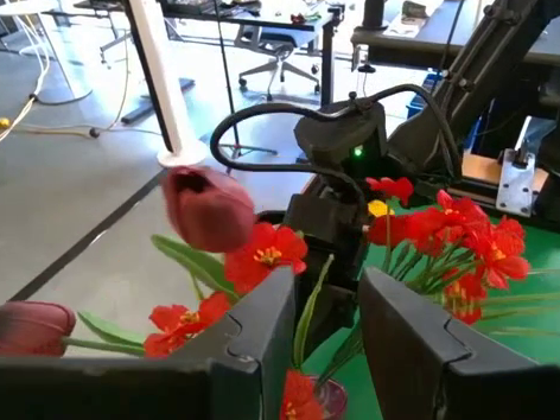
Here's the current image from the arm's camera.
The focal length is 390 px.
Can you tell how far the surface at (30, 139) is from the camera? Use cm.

The depth is 265.5 cm.

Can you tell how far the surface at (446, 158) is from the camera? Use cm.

The depth is 36.5 cm.

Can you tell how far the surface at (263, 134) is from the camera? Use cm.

The depth is 248.4 cm.

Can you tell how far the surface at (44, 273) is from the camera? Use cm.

The depth is 172.8 cm.

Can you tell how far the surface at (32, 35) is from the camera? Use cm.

The depth is 358.5 cm.

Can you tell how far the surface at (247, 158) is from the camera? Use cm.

The depth is 228.7 cm.

